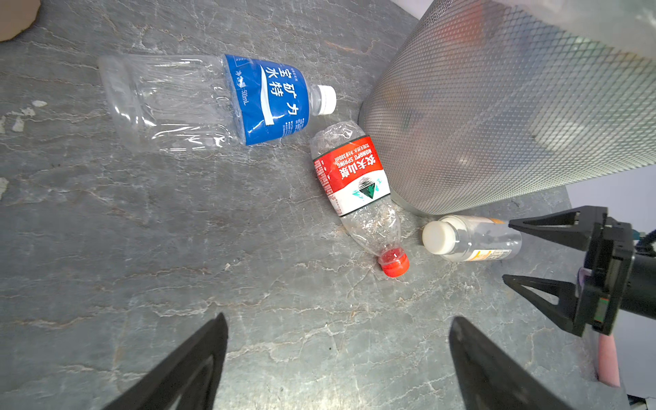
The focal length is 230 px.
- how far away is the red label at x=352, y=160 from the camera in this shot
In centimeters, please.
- 24.4 centimeters.
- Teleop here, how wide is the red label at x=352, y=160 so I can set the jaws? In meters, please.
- 0.036 meters
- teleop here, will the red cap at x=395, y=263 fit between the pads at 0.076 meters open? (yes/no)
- yes
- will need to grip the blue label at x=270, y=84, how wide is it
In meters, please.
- Roughly 0.068 meters.
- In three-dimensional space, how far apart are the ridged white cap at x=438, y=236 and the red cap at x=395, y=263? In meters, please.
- They're about 0.074 meters apart.
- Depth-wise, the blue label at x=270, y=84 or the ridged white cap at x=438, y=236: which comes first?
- The blue label is nearer.
